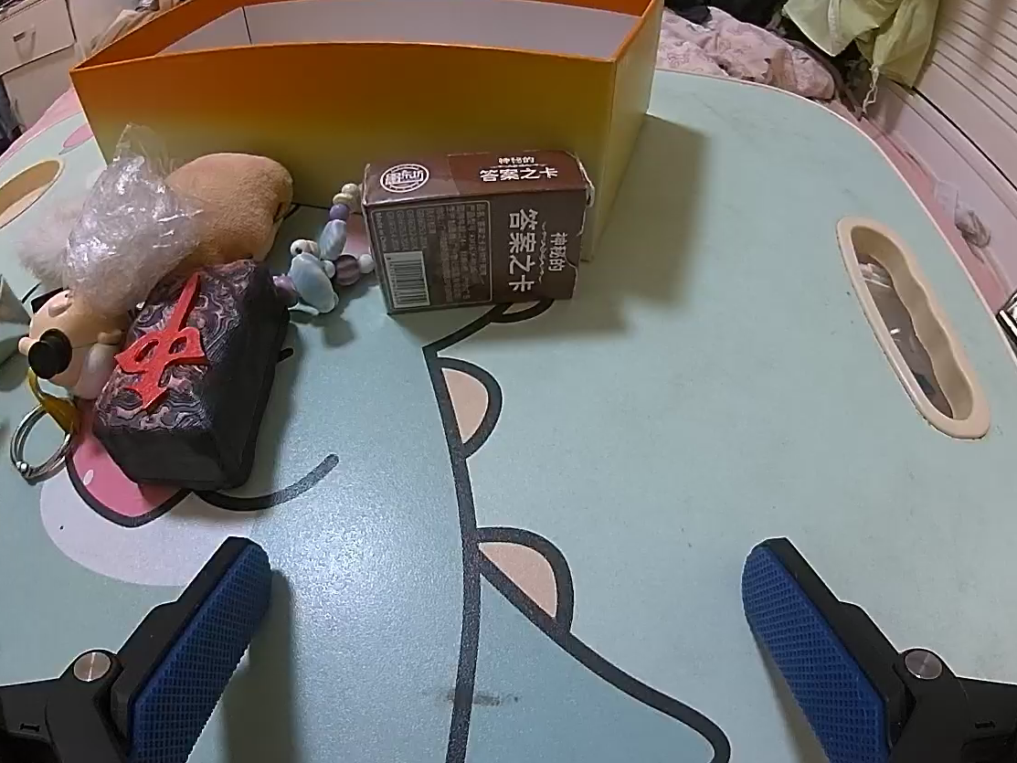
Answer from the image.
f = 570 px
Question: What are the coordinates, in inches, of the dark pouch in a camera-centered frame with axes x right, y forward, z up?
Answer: (-2.6, 4.4, 0.1)

